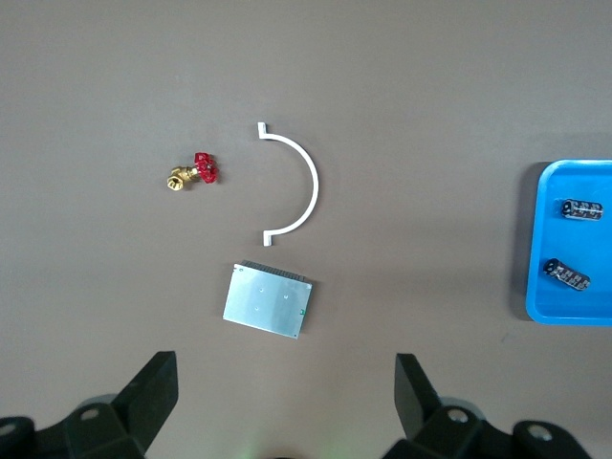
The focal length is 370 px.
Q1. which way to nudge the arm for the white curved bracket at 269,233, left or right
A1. Should be left.

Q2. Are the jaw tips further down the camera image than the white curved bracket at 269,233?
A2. Yes.

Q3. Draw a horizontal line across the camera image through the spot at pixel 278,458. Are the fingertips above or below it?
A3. The fingertips appear above the spot at pixel 278,458 in the camera image.

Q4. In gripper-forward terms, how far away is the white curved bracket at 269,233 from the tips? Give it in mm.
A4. About 442 mm.

